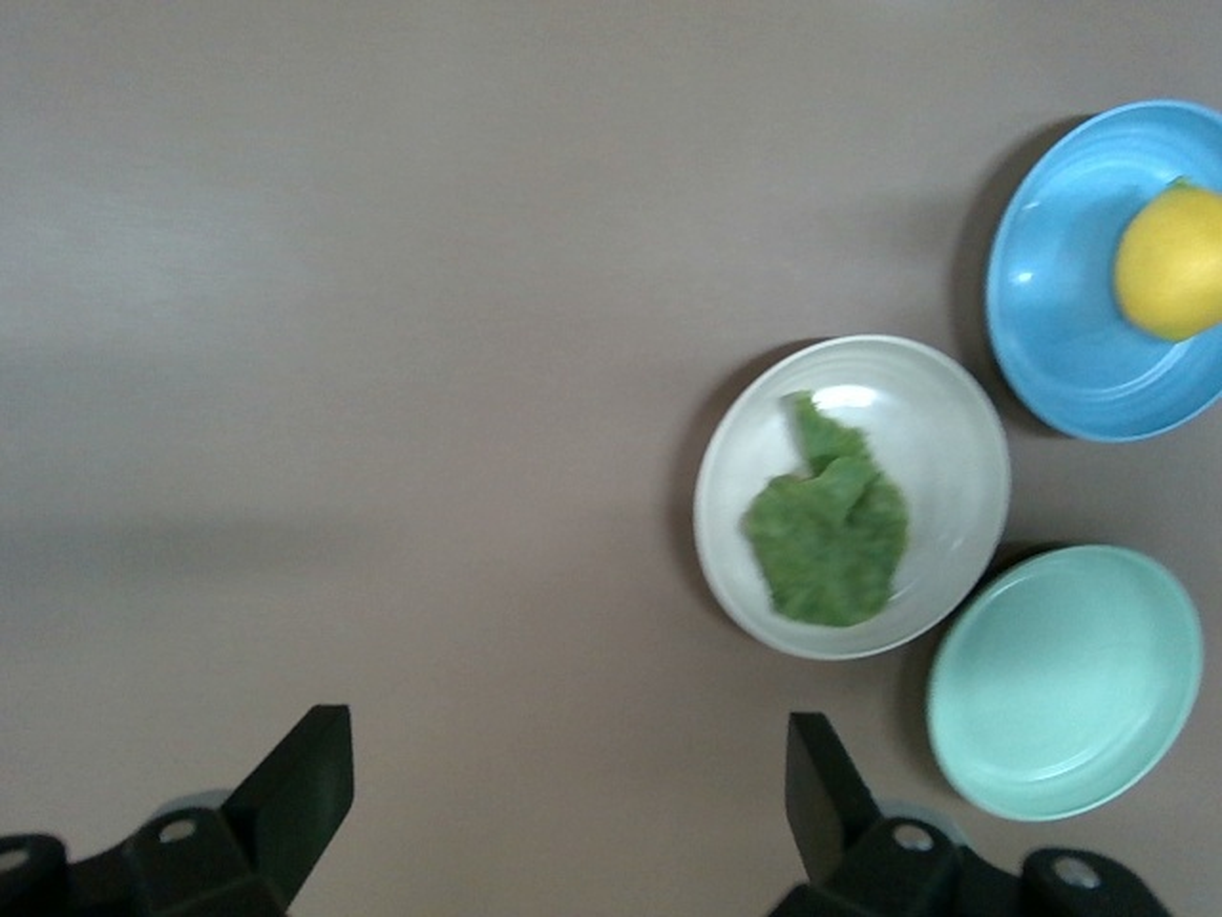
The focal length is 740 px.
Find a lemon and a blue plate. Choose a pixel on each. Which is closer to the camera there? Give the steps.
Lemon: pixel (1169, 256), depth ≈ 41.7 cm
Blue plate: pixel (1100, 381), depth ≈ 47.1 cm
Comparison: 41.7 < 47.1
Closer: lemon
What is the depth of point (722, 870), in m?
0.503
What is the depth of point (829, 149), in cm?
42.2
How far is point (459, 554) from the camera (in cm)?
43.3
